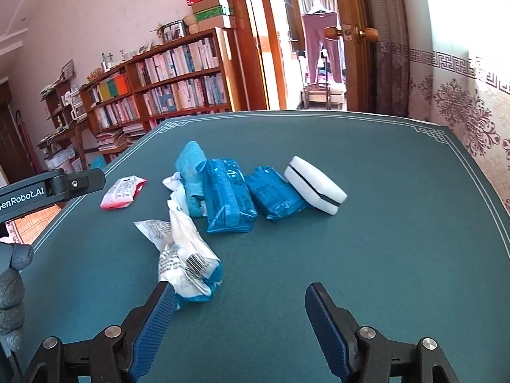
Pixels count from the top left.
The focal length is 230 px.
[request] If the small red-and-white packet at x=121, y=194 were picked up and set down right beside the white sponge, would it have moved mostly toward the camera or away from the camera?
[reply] toward the camera
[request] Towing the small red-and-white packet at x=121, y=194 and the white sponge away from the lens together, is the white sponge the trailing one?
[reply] yes
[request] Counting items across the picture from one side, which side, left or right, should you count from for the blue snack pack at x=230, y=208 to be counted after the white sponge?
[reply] right
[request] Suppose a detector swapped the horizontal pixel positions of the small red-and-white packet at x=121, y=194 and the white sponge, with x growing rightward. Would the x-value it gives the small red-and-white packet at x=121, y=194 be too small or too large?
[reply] too large
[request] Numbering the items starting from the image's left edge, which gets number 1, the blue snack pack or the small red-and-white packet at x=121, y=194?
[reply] the small red-and-white packet
